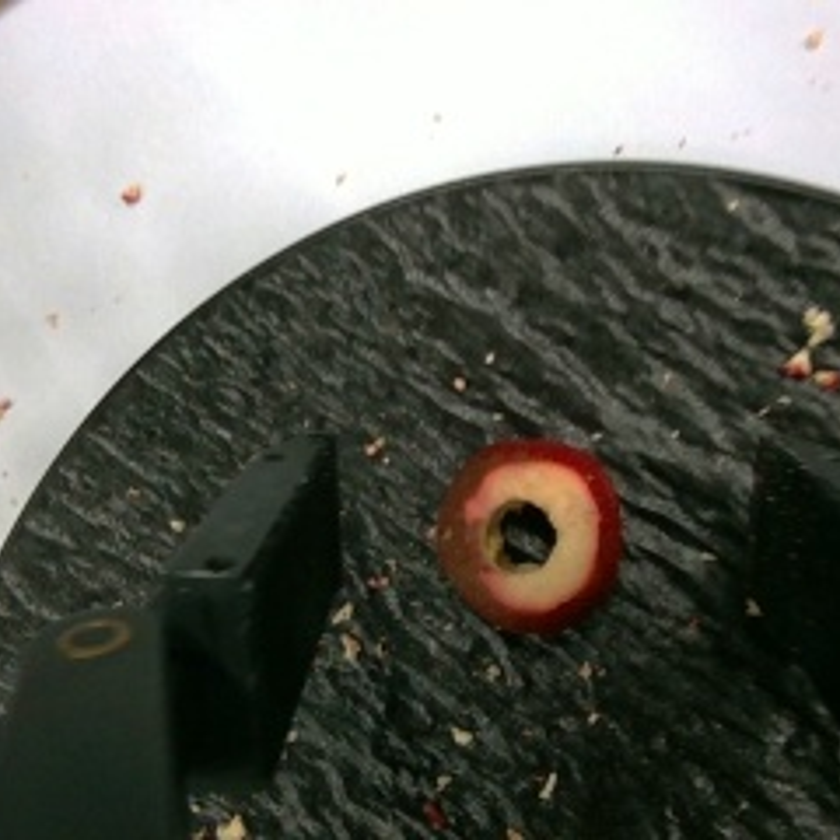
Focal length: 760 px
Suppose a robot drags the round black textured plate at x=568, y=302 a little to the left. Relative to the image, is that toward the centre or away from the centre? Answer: toward the centre
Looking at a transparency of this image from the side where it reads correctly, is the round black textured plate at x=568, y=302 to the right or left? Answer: right
